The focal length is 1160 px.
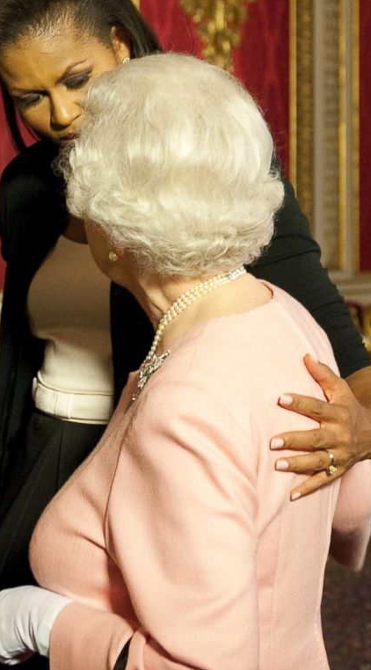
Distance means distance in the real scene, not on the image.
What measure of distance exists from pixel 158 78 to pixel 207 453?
45 centimetres

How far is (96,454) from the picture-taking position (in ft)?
4.50

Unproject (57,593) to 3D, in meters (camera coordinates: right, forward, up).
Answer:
(-0.15, 1.37, -0.30)

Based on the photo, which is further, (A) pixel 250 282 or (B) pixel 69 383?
(B) pixel 69 383

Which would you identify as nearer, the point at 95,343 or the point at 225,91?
the point at 225,91

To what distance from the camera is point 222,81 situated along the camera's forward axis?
1367 mm

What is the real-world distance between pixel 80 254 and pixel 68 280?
58 millimetres

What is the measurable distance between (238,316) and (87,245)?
75 cm

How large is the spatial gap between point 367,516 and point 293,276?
419 mm

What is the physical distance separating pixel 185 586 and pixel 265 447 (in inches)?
7.0

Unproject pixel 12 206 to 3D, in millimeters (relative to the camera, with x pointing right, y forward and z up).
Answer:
(-330, 2216, 246)

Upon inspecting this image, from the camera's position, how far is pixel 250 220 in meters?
1.35

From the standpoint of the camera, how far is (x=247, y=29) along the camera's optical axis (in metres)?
7.10

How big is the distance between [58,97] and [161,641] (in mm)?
973

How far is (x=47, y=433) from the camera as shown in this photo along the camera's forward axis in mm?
2008

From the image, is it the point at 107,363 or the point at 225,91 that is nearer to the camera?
the point at 225,91

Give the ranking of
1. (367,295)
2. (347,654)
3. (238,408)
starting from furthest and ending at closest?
(367,295)
(347,654)
(238,408)

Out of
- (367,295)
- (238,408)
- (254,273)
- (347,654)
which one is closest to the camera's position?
(238,408)

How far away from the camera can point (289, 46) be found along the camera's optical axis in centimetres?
730

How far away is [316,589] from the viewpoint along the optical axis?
1.40 metres

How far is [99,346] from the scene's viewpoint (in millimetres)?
1997

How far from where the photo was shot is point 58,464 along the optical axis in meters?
1.95

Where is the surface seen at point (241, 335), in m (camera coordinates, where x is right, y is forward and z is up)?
(0.06, 1.33, 0.00)
